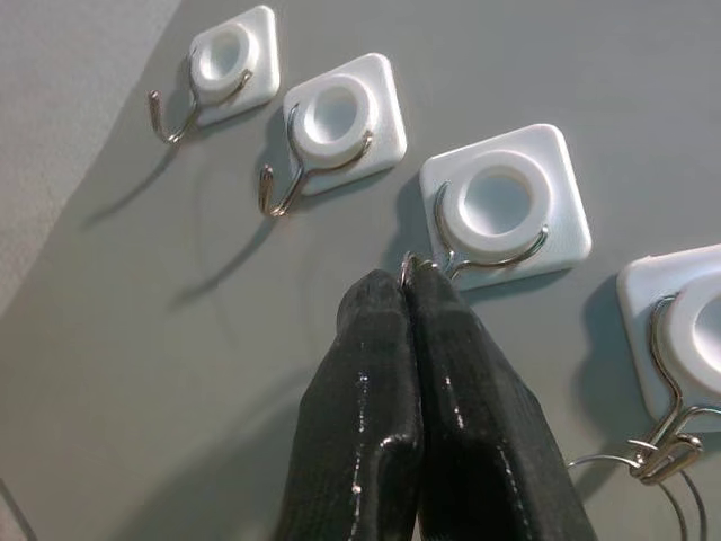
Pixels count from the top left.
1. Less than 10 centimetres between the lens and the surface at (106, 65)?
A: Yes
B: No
B
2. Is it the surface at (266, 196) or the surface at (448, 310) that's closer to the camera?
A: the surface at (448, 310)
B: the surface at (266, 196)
A
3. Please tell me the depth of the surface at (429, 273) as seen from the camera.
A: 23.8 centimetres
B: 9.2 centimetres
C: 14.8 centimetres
B
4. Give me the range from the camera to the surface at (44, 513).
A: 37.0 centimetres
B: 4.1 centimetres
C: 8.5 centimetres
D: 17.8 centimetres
D
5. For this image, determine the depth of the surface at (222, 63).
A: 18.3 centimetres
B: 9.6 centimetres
A
